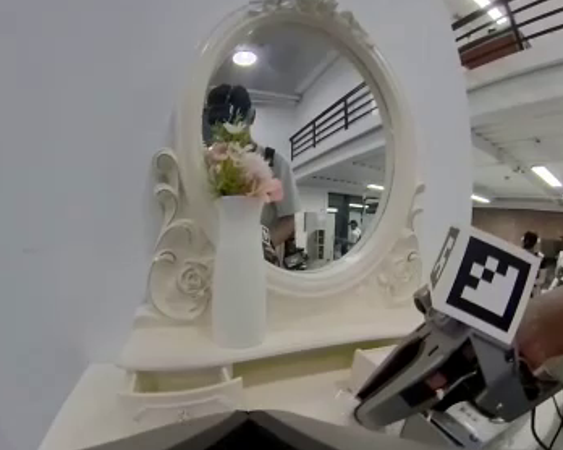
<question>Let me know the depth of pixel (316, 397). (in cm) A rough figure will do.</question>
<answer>About 36 cm.</answer>
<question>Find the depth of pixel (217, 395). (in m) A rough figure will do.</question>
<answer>About 0.26 m.</answer>
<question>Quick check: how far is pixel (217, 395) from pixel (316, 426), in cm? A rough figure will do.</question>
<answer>About 26 cm.</answer>
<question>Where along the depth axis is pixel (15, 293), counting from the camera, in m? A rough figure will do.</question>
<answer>About 0.32 m.</answer>
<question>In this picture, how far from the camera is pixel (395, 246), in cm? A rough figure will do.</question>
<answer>About 60 cm.</answer>
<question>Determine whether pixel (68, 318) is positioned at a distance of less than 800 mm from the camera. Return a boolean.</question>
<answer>True</answer>
